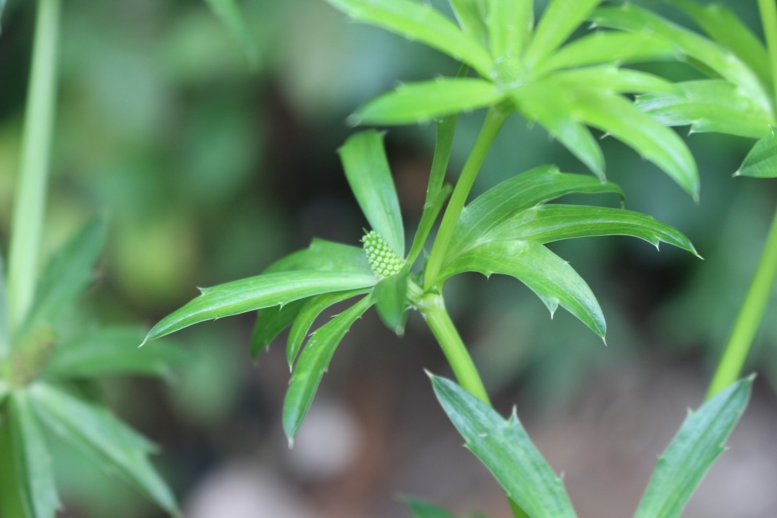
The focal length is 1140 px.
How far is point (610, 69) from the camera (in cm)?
13.3
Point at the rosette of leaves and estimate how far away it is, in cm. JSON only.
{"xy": [391, 276], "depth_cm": 15.4}
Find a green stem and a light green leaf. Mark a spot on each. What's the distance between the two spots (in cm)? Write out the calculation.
Green stem: pixel (462, 193), depth ~ 15.0 cm
Light green leaf: pixel (258, 296), depth ~ 15.6 cm
Offset across the image ~ 3.1 cm
Depth offset = 15.6 - 15.0 = 0.6 cm
Distance = sqrt(offset across the image**2 + depth offset**2) = sqrt(3.1**2 + 0.6**2) = 3.2 cm
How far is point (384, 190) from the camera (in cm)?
17.2
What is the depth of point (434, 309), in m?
0.16
